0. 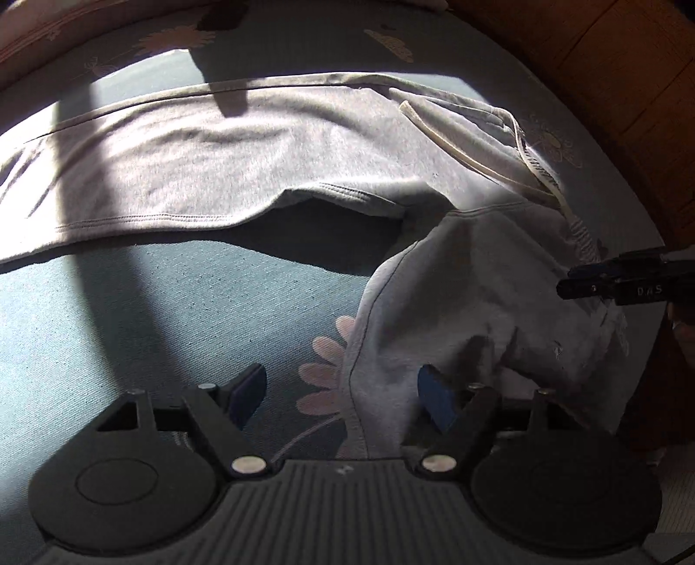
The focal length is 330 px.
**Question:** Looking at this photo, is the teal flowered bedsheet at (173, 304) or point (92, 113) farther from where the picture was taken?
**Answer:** point (92, 113)

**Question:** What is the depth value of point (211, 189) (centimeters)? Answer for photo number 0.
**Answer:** approx. 27.1cm

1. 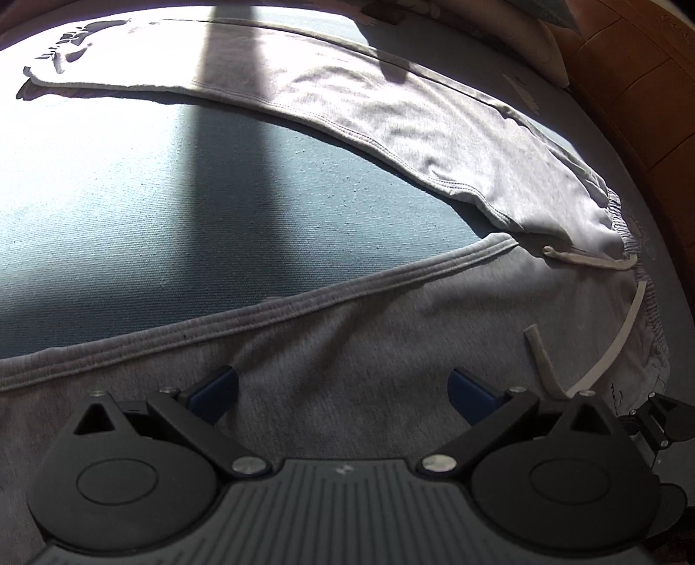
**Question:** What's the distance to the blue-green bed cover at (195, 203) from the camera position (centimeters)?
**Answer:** approx. 18.3cm

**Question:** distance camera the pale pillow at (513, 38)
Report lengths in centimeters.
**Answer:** approx. 58.9cm

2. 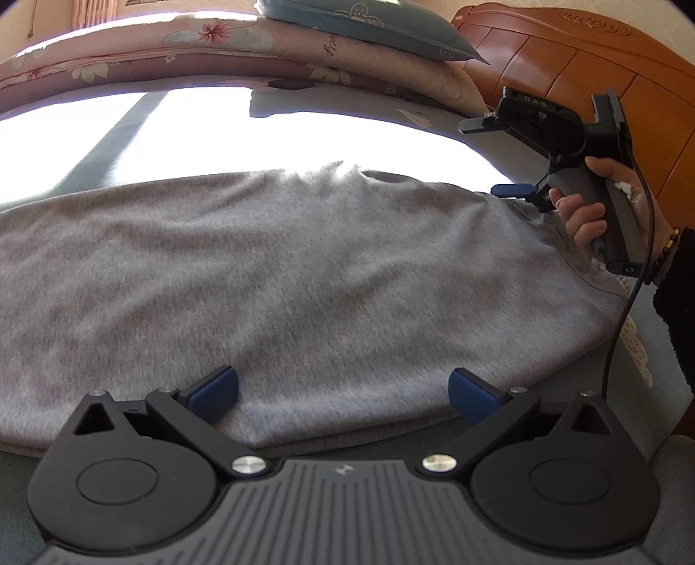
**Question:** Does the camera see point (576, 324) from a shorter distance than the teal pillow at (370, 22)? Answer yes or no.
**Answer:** yes

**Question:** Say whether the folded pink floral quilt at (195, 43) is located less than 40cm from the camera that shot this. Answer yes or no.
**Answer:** no

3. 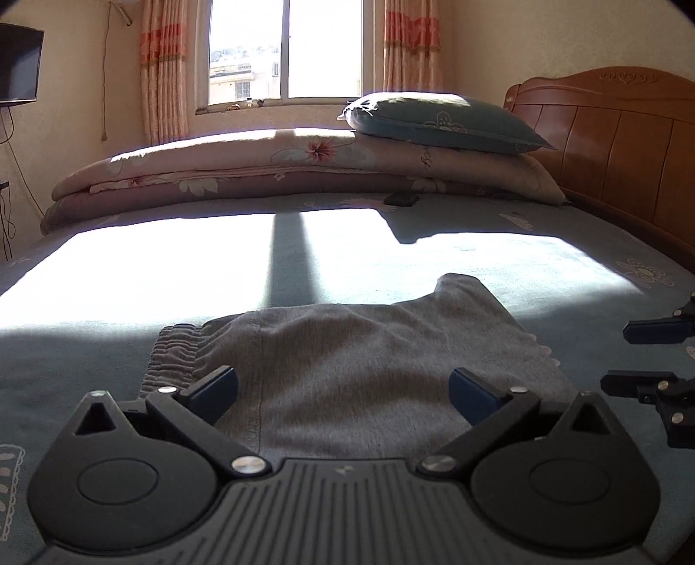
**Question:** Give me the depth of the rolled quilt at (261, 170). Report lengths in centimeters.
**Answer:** approx. 91.9cm

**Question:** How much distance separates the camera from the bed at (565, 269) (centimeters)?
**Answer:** approx. 48.4cm

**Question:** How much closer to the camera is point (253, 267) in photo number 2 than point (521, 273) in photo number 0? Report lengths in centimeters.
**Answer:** 11.7cm

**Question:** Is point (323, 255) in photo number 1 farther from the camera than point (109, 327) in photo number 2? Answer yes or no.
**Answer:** yes

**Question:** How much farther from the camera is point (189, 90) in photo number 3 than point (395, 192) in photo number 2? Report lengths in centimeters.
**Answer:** 164.7cm

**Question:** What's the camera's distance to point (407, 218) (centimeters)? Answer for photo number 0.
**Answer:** approx. 30.0cm

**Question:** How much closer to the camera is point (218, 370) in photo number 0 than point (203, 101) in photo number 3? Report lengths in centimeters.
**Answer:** 188.0cm

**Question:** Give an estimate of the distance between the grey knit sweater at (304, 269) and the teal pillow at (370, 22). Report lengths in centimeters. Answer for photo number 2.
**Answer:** approx. 89.5cm

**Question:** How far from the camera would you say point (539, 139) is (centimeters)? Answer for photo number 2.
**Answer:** approx. 24.4cm

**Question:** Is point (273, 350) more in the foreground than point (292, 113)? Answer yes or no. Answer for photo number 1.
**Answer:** yes

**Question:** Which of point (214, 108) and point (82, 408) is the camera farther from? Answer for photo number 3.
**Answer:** point (214, 108)

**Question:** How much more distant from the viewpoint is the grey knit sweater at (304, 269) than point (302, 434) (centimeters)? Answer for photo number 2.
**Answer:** approx. 7.3cm

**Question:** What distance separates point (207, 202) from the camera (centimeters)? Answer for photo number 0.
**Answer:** approx. 26.5cm

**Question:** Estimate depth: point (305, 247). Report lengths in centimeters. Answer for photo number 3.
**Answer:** approx. 53.4cm

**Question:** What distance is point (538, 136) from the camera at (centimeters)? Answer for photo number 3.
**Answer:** approx. 89.9cm

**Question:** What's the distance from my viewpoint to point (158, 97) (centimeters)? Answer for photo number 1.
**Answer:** approx. 21.2cm

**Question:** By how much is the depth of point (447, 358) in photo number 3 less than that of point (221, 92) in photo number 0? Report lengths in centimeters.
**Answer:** 7.0cm

